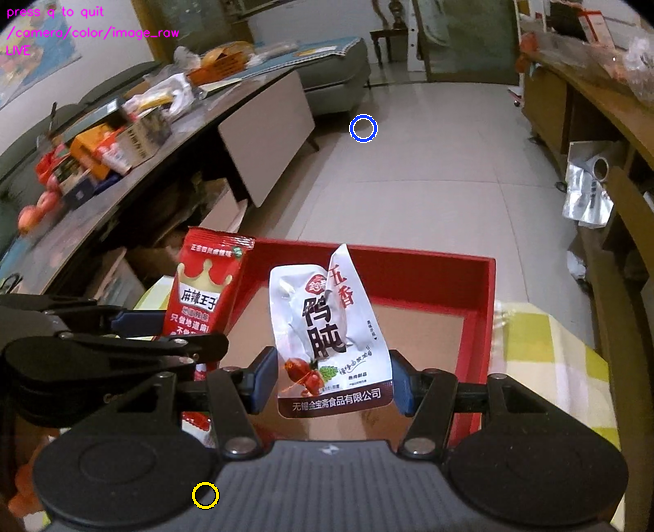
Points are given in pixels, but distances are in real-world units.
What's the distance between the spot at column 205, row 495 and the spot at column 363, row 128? distance from the spot at column 205, row 495 to the spot at column 363, row 128 is roughly 148.3 centimetres
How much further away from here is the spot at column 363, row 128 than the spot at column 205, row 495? The camera's distance to the spot at column 363, row 128 is greater than its distance to the spot at column 205, row 495 by 126.2 centimetres.
